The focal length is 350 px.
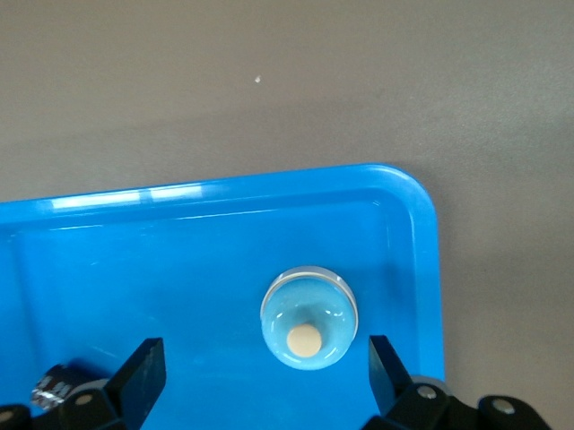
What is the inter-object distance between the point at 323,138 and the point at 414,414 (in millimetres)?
167

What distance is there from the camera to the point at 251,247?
239mm

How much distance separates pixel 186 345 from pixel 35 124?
0.197 meters

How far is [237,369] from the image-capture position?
25.5 cm

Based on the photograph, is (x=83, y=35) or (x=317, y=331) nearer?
(x=317, y=331)

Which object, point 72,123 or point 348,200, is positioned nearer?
point 348,200

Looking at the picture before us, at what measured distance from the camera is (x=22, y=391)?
26.6cm

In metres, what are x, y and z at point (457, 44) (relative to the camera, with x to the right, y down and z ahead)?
(0.101, -0.103, 0.205)

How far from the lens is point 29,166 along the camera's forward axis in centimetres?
25.7

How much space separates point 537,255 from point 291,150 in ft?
0.557

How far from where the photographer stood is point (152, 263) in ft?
0.824

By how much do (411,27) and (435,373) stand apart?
0.208 meters

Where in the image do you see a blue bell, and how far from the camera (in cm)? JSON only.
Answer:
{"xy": [308, 319], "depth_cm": 20.2}

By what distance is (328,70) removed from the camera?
0.217 metres

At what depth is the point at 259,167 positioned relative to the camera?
0.764 feet

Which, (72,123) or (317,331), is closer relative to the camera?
(317,331)

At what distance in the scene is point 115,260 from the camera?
10.04 inches

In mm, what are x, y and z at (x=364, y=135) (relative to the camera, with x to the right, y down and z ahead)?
(48, -51, 220)
